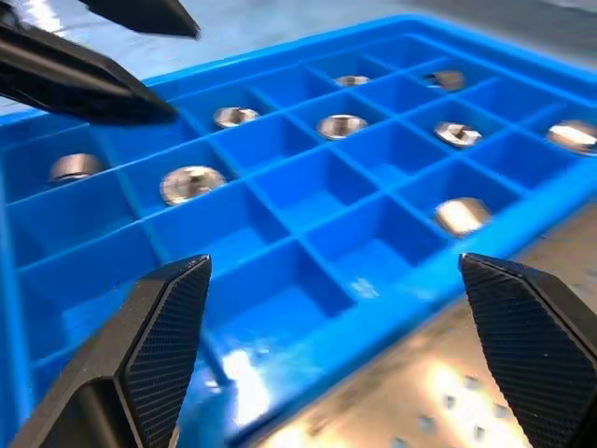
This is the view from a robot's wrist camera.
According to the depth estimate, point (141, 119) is 14 cm from the camera.
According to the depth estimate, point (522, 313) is 8 cm from the camera.
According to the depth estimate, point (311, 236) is 17 cm from the camera.
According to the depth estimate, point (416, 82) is 27 cm from the camera.
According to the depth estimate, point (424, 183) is 20 cm from the camera.
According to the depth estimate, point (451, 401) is 15 cm from the camera.
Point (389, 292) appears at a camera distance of 12 cm.
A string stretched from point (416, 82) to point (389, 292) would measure 20 cm.
